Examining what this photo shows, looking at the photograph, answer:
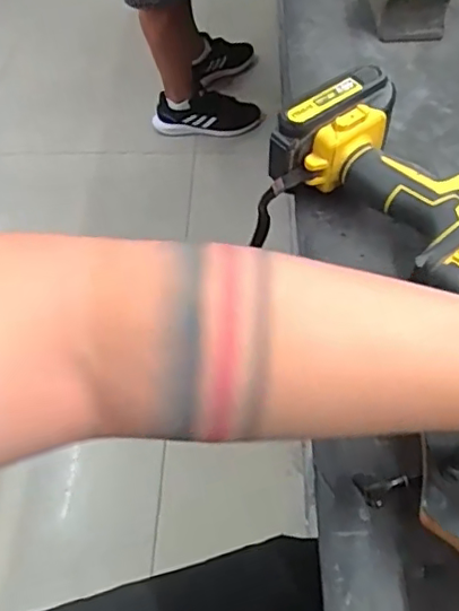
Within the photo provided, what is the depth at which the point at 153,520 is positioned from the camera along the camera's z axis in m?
1.079

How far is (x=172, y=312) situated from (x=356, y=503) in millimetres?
173

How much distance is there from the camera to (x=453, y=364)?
10.68 inches

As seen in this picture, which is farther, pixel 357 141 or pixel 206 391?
pixel 357 141

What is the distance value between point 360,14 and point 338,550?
54.3 cm

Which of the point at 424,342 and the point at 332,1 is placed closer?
the point at 424,342

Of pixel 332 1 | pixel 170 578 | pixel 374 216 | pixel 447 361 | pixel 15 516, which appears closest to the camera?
pixel 447 361

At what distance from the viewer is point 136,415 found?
0.288 m

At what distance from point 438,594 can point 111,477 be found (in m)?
0.821

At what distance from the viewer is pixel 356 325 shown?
277 mm

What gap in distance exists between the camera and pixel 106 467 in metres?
1.085

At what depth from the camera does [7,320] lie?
9.89 inches

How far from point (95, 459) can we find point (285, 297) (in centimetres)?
88.4

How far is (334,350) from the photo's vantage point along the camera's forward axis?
0.888 feet

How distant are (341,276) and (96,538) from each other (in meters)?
0.903

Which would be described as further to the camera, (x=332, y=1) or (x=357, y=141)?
(x=332, y=1)

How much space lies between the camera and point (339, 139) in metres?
0.452

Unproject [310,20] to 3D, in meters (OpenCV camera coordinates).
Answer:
(0.085, -0.300, 0.648)

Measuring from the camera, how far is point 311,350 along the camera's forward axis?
0.883 ft

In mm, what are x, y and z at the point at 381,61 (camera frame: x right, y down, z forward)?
(148, -237, 598)

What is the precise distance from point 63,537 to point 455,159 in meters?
0.860

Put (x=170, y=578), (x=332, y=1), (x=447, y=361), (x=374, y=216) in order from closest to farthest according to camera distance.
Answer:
(x=447, y=361) < (x=374, y=216) < (x=170, y=578) < (x=332, y=1)

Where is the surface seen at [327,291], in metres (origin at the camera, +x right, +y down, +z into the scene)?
(0.044, -0.006, 0.282)
